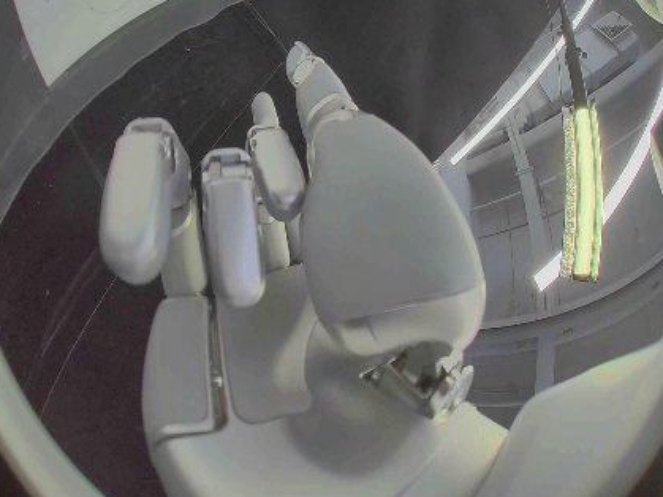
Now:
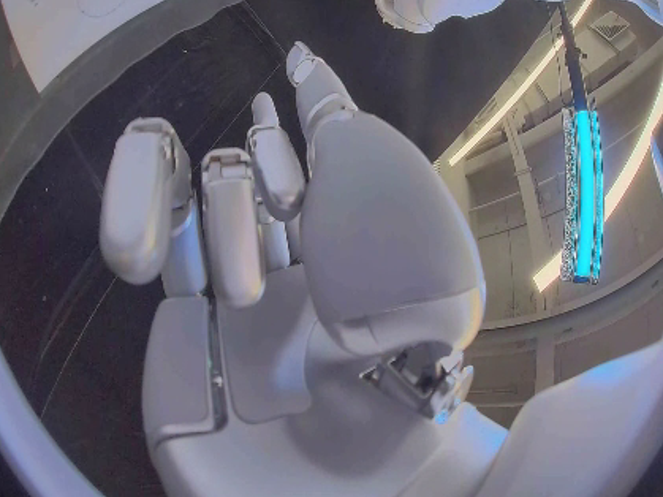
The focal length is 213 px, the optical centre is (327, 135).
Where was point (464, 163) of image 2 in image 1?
[465, 163]
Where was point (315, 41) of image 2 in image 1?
[315, 42]
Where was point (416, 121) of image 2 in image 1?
[417, 120]
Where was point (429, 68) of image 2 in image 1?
[430, 68]
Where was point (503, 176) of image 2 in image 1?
[505, 176]
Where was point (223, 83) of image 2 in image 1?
[226, 81]
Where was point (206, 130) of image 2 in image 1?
[208, 129]
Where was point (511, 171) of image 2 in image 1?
[513, 171]
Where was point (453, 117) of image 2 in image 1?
[454, 117]
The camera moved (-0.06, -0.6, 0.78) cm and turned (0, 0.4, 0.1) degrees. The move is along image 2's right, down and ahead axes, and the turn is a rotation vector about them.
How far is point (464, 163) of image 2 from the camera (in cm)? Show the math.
Same point in image 1: (465, 163)
Lens distortion: too large to triangulate
Depth ≈ 256.7 cm
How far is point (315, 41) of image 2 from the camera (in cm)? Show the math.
Same point in image 1: (315, 42)
Lens distortion: too large to triangulate
Depth ≈ 101.7 cm
